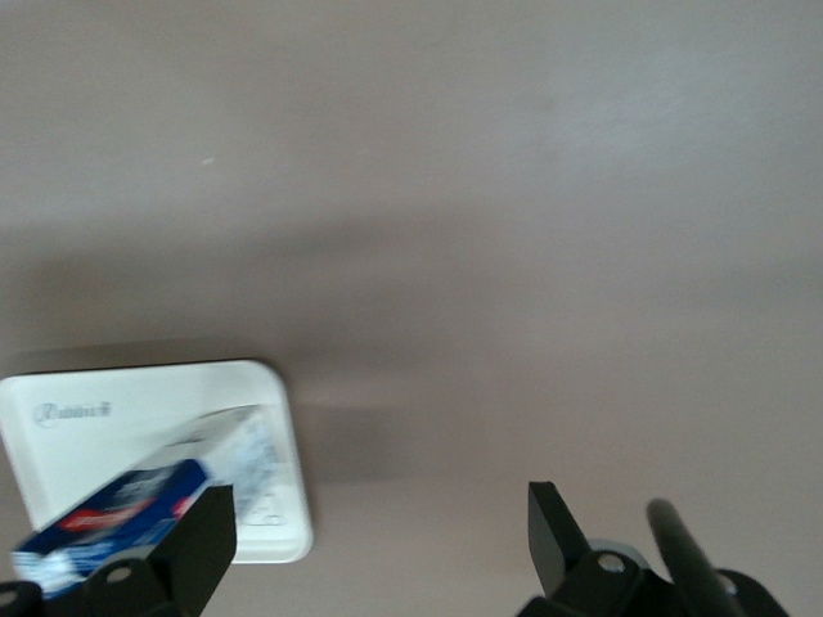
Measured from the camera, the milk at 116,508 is 32 centimetres away.
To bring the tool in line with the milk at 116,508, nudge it left.
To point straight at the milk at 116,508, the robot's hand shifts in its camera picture down.
